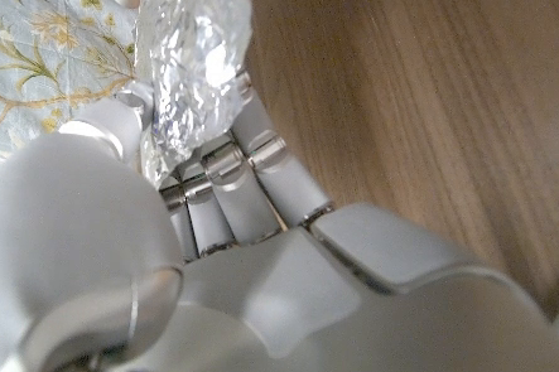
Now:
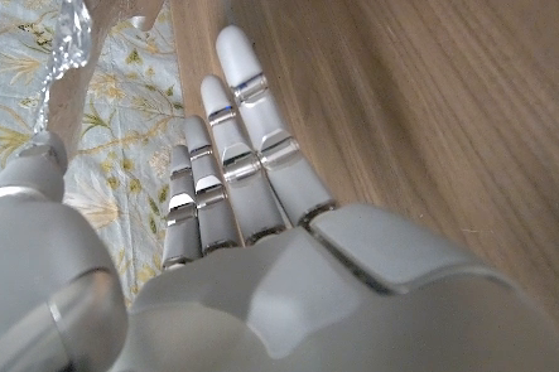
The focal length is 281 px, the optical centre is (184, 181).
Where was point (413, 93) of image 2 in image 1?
[386, 95]
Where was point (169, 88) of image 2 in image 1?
[130, 45]
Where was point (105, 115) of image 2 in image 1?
[52, 64]
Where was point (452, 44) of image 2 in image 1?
[434, 49]
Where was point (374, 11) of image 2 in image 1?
out of view
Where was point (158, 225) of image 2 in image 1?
hidden
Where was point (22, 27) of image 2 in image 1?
out of view
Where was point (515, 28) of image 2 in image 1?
[500, 42]
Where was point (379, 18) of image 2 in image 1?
[364, 5]
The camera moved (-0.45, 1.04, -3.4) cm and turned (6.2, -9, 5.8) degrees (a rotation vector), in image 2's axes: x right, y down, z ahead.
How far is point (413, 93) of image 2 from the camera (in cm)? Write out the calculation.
Same point in image 1: (386, 95)
Lens distortion: small, but non-square pixels can throw off triangulation
Estimated depth: about 23.4 cm
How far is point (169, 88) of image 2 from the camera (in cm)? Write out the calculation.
Same point in image 1: (130, 45)
Lens distortion: small, but non-square pixels can throw off triangulation
Estimated depth: about 77.4 cm
